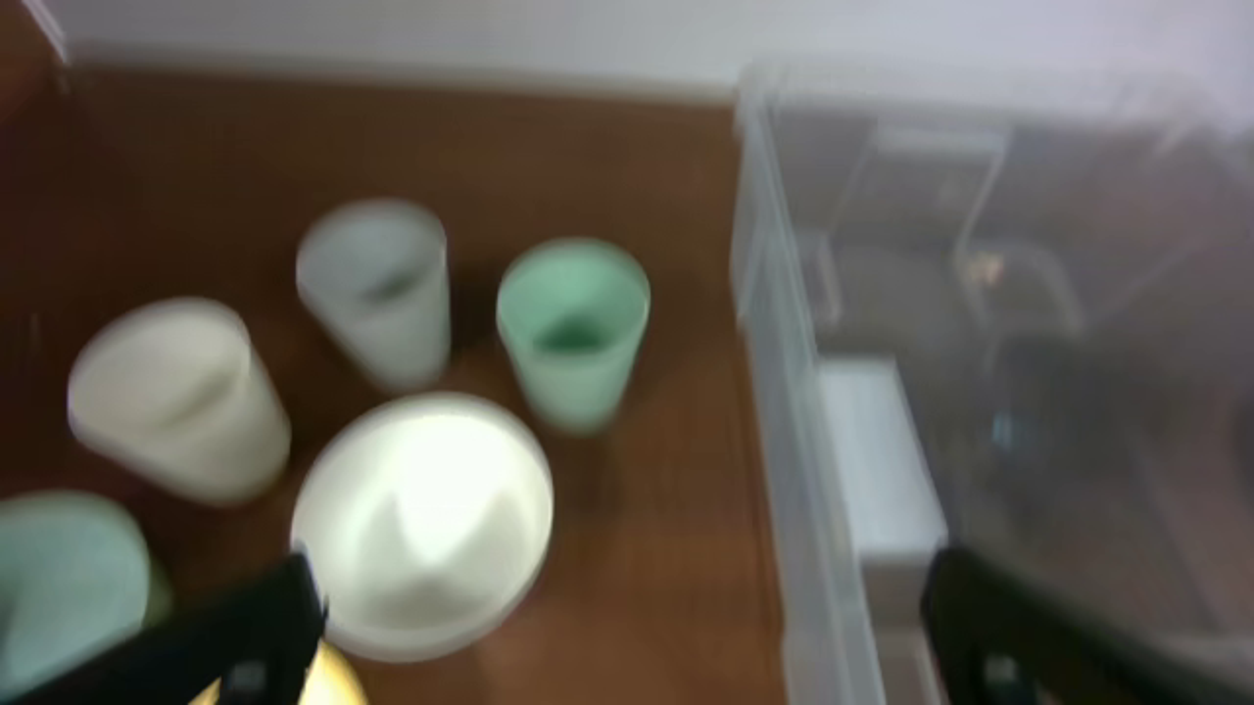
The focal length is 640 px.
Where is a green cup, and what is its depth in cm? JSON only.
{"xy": [573, 296], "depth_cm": 37.4}
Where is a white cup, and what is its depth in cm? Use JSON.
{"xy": [177, 412], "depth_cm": 33.6}
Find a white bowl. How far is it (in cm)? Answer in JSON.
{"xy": [424, 506], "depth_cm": 34.3}
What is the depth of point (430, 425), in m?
0.334
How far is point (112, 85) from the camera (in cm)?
56.7
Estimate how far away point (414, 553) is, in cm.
33.2
